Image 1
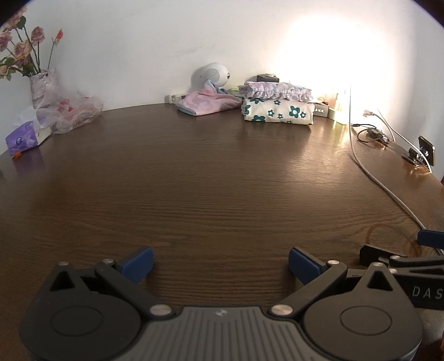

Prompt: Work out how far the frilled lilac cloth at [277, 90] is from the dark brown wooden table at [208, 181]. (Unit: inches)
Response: 11.4in

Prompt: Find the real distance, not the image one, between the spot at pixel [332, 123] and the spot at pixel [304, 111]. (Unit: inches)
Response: 5.6in

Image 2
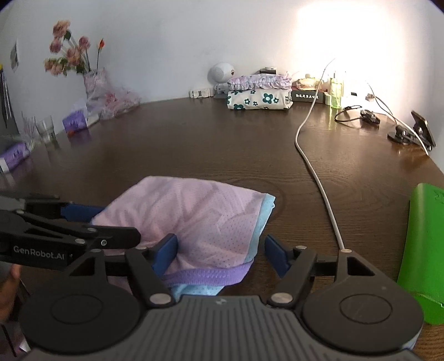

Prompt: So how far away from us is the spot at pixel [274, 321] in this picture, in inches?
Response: 1.8in

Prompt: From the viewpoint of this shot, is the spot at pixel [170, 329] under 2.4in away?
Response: Yes

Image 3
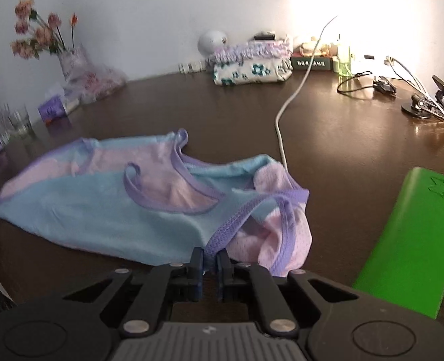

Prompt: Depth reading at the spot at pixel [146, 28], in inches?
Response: 29.8in

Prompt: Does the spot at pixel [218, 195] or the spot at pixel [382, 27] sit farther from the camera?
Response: The spot at pixel [382, 27]

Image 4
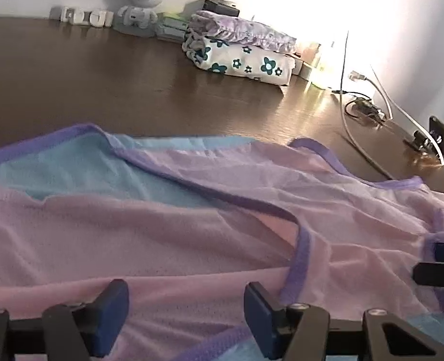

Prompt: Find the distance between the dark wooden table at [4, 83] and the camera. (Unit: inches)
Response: 12.5in

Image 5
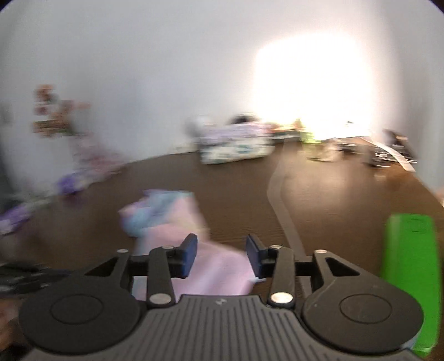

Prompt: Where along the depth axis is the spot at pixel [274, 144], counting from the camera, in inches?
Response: 23.8in

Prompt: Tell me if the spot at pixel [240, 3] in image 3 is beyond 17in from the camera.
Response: Yes

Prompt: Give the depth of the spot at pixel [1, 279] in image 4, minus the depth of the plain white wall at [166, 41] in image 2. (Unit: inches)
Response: -20.7in

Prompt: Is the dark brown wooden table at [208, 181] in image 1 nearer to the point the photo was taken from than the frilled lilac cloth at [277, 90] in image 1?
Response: Yes

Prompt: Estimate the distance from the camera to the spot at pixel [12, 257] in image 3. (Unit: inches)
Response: 8.6in

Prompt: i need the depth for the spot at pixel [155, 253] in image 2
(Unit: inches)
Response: 4.0in

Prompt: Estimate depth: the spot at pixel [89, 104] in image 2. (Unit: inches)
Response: 26.3in

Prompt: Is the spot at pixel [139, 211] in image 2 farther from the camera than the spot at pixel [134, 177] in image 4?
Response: No

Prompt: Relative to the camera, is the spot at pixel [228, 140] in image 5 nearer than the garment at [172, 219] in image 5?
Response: No

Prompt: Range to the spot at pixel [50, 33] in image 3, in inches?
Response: 28.4in

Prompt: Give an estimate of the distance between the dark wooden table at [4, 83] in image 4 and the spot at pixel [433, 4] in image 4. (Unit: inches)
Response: 41.9in

